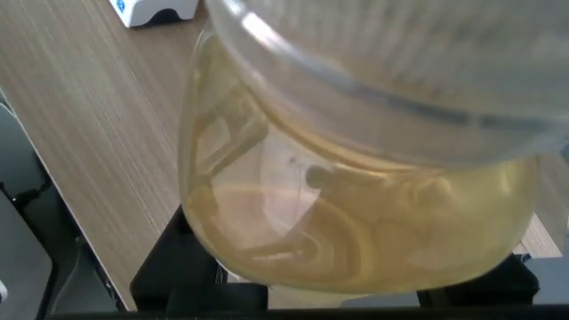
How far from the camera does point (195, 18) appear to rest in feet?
1.476

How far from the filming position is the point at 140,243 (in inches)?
11.89

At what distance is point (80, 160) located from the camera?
11.37 inches

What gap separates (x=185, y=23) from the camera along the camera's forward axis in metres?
0.437

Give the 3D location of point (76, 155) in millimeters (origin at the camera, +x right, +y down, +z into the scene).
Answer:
(-208, -3, 288)

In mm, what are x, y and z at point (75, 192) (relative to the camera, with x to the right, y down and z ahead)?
(-203, 33, 277)

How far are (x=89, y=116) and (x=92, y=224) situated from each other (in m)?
0.118

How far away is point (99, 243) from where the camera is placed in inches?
11.02

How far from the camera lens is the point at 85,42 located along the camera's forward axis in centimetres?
33.7

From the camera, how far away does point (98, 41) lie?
347 mm

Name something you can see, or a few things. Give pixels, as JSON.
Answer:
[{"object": "bottle", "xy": [356, 196]}]

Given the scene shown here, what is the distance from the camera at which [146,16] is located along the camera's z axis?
387 mm
